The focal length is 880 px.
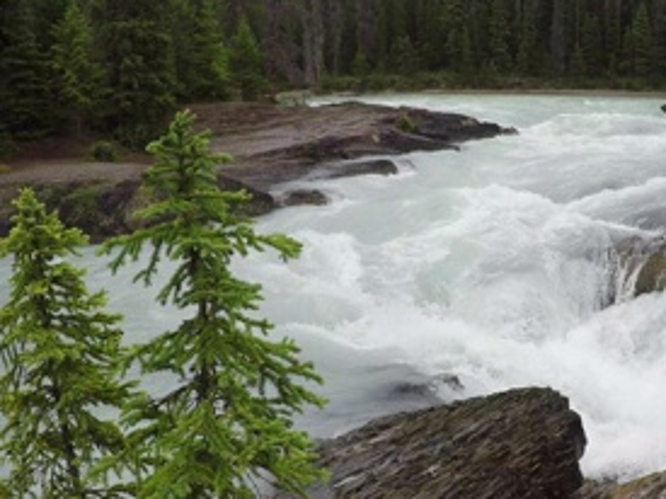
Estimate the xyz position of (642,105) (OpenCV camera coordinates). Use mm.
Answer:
(22365, -10448, 61875)

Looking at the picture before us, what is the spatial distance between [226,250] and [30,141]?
113 ft

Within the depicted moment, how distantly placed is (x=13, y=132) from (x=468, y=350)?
26074mm

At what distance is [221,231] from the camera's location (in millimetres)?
6294

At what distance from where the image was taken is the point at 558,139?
3893cm

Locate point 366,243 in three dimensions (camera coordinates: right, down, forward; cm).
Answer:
(99, -15, 2453)

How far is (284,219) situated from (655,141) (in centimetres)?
1855

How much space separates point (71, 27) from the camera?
129 feet

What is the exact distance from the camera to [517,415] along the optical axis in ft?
37.8

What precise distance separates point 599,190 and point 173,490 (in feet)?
75.6

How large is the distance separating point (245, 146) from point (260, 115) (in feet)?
26.8

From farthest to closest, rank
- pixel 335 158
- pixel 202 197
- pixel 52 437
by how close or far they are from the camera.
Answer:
1. pixel 335 158
2. pixel 52 437
3. pixel 202 197

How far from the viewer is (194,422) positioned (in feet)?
19.0

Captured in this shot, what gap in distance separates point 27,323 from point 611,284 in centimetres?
1568

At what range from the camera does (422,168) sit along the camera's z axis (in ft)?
107

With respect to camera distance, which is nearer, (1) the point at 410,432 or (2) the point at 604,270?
(1) the point at 410,432

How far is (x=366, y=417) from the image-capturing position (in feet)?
49.5

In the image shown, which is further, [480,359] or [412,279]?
[412,279]

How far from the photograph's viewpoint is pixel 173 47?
1768 inches

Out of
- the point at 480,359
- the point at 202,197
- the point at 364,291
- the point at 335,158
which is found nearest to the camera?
the point at 202,197

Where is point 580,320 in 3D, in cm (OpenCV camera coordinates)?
(560, 162, 1943)

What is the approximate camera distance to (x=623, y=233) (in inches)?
842

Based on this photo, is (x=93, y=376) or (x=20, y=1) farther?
(x=20, y=1)
